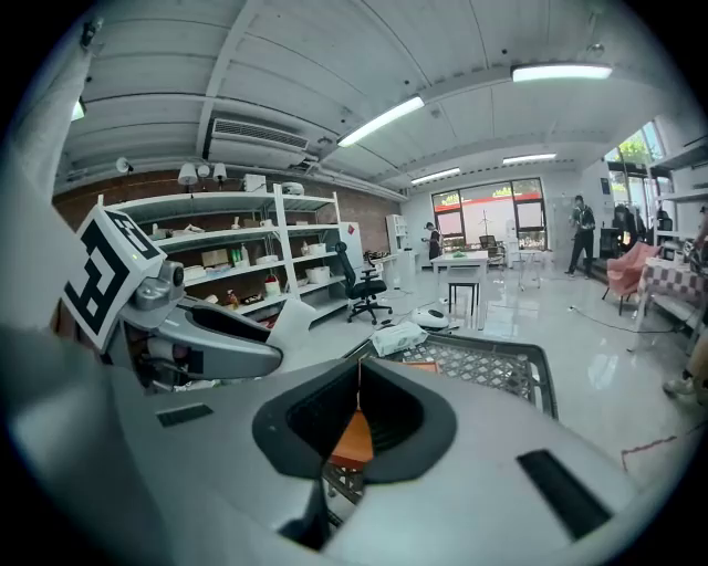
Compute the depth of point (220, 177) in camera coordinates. 137.8 cm
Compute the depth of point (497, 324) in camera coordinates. 158.2 cm
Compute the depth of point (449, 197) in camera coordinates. 430.2 cm
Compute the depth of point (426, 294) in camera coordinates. 298.8 cm
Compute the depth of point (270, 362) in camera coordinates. 11.6 cm
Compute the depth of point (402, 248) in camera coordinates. 520.0 cm
